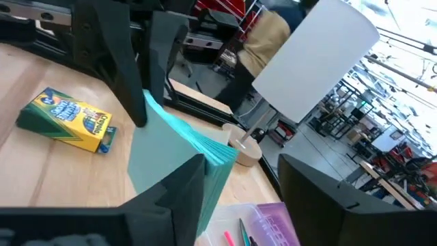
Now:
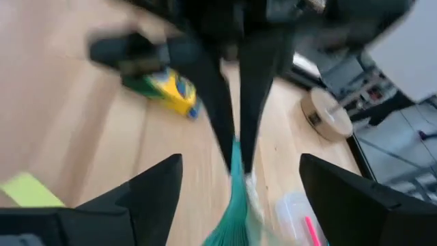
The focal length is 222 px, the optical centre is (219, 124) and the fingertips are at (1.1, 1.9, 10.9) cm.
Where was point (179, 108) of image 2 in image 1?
[87, 145]
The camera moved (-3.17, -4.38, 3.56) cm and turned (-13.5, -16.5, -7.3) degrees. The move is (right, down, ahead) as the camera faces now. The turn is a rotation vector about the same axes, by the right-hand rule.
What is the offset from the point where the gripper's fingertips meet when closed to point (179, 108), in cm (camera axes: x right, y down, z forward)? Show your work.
Same point in image 1: (87, 145)
Lens distortion: small
Without the rotation = (87, 145) rotated by (13.5, 16.5, 7.3) degrees = (163, 81)
Parallax in y = 81 − 108 = -27 px
Pixels from centre = 81 − 124 = -43 px
Depth = (focal length × move down − pixels from centre × move ahead) ÷ parallax = (222 × (-4.38) − (-43) × 3.56) ÷ (-27) = (-972.36 − (-153.08)) ÷ (-27) = -819.28 ÷ (-27) = 30.3 cm
Right of the camera = (x − centre x) × depth ÷ focal length = (179 − 219) × 30.3 ÷ 222 = -5.5 cm
Down from the camera = (y − centre y) × depth ÷ focal length = (108 − 124) × 30.3 ÷ 222 = -2.2 cm
Offset = (right, down, depth) − fingertips = (-5.5, -2.2, 30.3) − (1.1, 1.9, 10.9) = (-6.6, -4.1, 19.4) cm
If I closed now, would that point be between the fingertips? no
